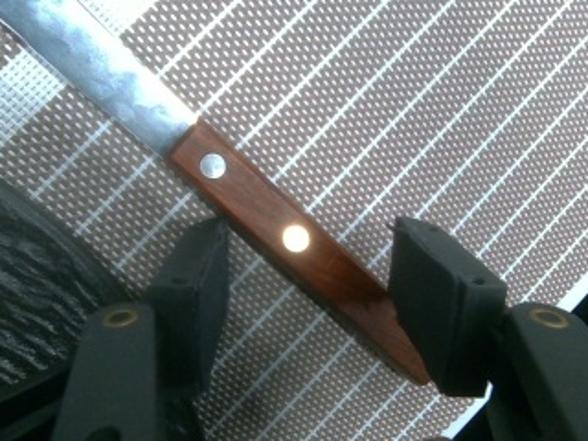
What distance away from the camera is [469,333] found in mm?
71

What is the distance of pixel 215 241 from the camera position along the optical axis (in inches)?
3.14

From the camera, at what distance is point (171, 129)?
98 mm

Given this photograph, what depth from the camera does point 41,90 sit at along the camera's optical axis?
89mm

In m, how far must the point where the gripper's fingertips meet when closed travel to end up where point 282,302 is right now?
0.018

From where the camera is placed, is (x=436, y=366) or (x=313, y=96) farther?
(x=313, y=96)

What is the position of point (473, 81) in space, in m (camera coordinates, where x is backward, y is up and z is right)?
(-0.121, 0.041, 0.053)

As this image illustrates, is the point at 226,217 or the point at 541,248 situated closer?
the point at 226,217

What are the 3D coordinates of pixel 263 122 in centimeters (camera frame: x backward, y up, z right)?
(-10.5, 2.6, -0.8)

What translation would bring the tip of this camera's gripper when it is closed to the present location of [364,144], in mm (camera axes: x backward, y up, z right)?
(-1, 28, 17)

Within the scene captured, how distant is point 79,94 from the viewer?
0.299 ft

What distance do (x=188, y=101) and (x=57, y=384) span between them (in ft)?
0.224

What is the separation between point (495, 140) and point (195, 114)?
90 millimetres

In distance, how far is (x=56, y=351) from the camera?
8.4cm

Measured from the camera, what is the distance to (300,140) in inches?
4.28

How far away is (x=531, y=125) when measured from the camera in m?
0.128

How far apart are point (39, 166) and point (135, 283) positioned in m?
0.036

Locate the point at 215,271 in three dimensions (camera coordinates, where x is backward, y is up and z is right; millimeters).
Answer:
(-77, -10, -15)

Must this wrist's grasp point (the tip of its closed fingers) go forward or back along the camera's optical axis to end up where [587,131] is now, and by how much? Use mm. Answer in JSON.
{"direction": "forward", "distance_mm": 21}

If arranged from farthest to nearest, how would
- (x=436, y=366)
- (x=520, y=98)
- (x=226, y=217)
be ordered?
(x=520, y=98) > (x=226, y=217) > (x=436, y=366)

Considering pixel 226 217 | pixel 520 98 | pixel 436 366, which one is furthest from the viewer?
pixel 520 98

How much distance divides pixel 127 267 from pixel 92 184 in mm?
22

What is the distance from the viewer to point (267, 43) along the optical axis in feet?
0.337

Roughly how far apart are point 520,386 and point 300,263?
0.186ft

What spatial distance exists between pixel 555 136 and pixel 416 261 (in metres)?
0.083

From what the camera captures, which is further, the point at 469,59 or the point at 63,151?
the point at 469,59

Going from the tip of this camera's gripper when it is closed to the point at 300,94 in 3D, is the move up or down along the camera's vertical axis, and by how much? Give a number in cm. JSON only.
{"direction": "up", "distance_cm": 4.0}
